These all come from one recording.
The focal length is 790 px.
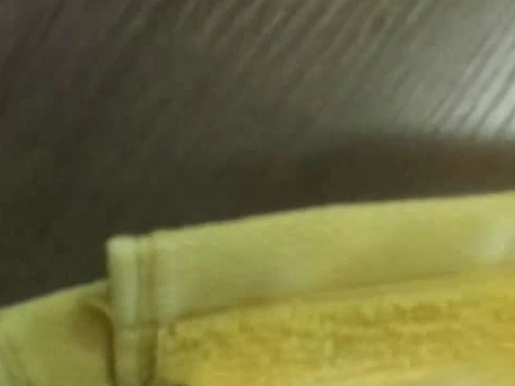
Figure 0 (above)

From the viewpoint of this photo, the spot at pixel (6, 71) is 4.4 inches away.
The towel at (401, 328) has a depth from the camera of 5.2 inches.
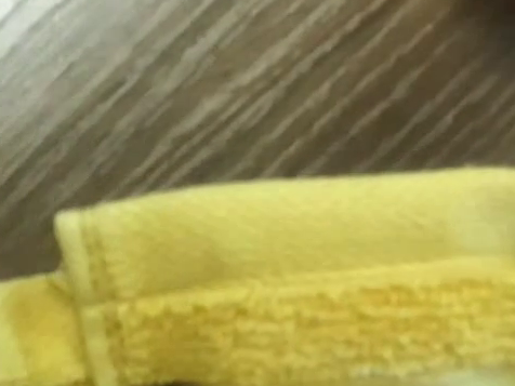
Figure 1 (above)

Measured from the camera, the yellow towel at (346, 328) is 5.0 inches away.
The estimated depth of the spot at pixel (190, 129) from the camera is 5.8 inches.
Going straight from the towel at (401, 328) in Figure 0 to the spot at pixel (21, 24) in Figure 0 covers 3.0 inches.
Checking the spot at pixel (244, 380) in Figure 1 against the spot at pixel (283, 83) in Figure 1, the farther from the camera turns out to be the spot at pixel (283, 83) in Figure 1.
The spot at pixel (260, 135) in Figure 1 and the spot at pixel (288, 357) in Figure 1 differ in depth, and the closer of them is the spot at pixel (288, 357) in Figure 1.
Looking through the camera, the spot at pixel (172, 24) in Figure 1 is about 5.8 inches away.
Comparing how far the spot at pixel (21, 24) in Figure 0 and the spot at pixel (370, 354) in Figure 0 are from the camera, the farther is the spot at pixel (370, 354) in Figure 0.
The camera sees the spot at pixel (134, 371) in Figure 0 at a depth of 4.9 inches.
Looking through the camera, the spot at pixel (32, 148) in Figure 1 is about 5.6 inches away.
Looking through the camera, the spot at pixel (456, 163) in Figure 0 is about 5.6 inches away.
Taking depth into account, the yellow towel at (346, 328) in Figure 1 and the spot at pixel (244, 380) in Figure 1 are 0.8 inches apart.
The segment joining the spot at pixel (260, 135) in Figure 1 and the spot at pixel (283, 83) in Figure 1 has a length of 0.4 inches.
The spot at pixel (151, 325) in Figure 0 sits 4.9 inches from the camera.
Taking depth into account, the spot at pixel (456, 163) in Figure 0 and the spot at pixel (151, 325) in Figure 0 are 2.4 inches apart.
